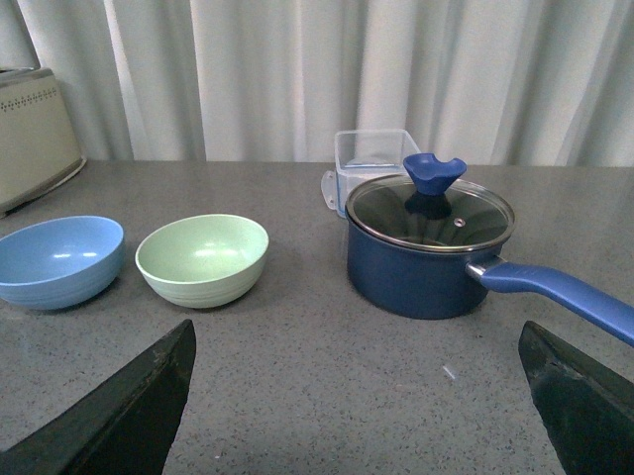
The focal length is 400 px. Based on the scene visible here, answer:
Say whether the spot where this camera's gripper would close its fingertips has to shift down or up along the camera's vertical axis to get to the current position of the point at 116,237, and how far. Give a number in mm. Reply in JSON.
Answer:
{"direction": "up", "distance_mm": 27}

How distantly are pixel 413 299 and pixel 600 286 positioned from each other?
0.236 metres

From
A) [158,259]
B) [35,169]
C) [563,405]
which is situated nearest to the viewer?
[563,405]

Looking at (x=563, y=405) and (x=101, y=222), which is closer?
(x=563, y=405)

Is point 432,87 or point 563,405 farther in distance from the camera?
point 432,87

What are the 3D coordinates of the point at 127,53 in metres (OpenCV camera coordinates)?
(-0.331, -0.329, 0.680)

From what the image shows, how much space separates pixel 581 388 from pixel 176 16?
0.796 metres

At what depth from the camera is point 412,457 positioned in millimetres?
272

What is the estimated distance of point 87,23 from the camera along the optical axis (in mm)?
686

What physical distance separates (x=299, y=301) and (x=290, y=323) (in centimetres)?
3.4

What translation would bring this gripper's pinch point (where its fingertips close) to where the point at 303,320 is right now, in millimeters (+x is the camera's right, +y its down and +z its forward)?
(-22, 55, 292)

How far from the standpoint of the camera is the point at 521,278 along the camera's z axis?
0.307m

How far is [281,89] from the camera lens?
733mm

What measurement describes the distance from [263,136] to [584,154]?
0.657 m

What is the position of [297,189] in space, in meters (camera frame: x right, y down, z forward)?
(-0.034, -0.090, 0.670)

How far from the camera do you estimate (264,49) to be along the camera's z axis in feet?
2.299

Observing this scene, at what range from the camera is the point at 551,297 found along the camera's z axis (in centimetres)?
28.8

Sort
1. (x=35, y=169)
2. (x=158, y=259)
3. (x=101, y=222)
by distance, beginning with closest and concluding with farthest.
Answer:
(x=158, y=259), (x=101, y=222), (x=35, y=169)

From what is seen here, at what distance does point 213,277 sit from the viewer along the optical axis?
0.452m

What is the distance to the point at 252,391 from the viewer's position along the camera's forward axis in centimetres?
32.0

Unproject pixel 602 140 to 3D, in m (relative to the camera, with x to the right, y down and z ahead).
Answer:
(0.565, -0.203, 0.773)

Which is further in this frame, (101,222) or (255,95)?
(255,95)

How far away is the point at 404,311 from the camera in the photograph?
0.391 metres

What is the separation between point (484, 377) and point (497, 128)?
567mm

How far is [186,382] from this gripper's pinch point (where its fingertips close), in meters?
0.041

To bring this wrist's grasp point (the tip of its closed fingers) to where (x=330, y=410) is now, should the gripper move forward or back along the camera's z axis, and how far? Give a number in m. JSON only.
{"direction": "forward", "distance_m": 0.205}

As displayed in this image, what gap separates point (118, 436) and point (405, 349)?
319 millimetres
